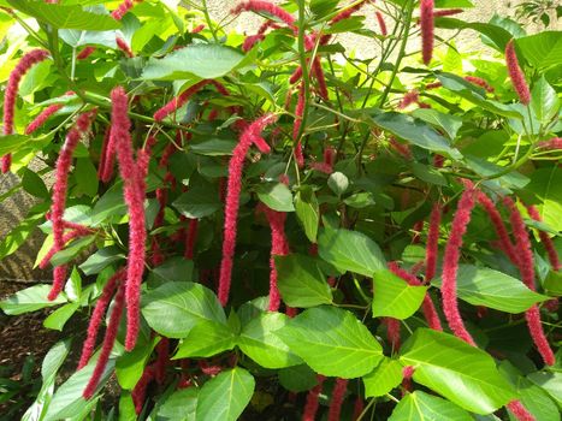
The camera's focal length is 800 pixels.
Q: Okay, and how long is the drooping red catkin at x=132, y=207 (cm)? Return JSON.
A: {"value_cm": 29.5}
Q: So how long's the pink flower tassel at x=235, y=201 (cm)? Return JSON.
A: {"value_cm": 23.5}
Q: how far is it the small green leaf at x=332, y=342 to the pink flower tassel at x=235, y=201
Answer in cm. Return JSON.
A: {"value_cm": 21.1}
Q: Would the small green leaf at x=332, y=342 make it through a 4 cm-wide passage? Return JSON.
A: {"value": false}
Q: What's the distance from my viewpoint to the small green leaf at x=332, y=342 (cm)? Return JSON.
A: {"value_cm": 98.6}
